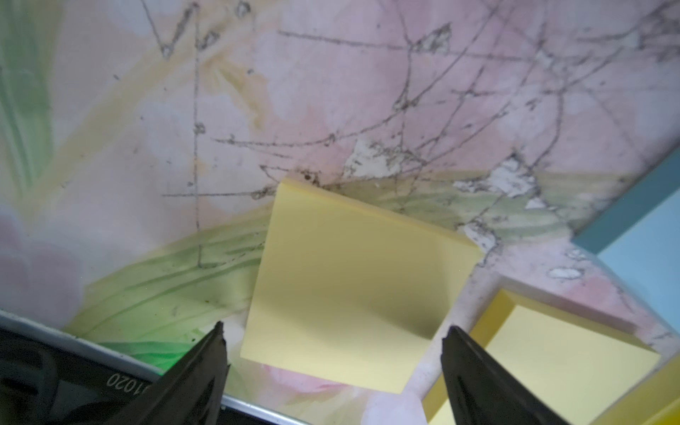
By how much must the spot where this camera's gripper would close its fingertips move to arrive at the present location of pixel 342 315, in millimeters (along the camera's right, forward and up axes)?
(3, 3, 9)

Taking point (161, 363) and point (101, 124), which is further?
point (161, 363)

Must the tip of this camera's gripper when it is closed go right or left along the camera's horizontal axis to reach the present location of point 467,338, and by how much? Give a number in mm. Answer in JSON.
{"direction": "right", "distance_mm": 47}

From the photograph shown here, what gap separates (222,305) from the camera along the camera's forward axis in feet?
0.36

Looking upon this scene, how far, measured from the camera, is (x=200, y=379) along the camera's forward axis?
0.08 m

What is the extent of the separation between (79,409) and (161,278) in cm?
7.8

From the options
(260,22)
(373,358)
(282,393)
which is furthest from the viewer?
(282,393)

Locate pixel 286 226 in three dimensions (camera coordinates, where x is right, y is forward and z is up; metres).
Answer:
(-0.017, 0.084, -0.006)

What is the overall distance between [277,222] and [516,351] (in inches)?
4.59

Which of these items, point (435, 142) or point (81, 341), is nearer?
point (435, 142)

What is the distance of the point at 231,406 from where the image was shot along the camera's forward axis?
5.13 inches

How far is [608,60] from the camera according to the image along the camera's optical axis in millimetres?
78

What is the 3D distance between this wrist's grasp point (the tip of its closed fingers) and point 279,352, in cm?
2.7

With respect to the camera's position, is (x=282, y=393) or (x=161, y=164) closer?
(x=161, y=164)

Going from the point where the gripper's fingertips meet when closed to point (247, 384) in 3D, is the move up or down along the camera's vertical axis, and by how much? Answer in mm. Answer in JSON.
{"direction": "down", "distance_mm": 37}

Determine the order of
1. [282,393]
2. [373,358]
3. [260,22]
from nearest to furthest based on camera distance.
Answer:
[260,22] → [373,358] → [282,393]

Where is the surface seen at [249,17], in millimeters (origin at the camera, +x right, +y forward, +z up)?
(-26, 73, 55)

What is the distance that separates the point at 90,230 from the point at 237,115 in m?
0.08

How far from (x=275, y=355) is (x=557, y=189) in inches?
5.15

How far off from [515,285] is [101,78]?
0.17 meters

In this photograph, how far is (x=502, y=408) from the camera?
0.211 ft

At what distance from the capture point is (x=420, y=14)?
0.241 ft

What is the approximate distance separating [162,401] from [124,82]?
92 mm

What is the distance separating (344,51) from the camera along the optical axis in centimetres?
7.6

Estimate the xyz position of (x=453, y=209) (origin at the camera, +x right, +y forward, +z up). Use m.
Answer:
(0.047, 0.094, -0.001)

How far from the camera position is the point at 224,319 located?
0.11 meters

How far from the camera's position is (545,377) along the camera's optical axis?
0.11 m
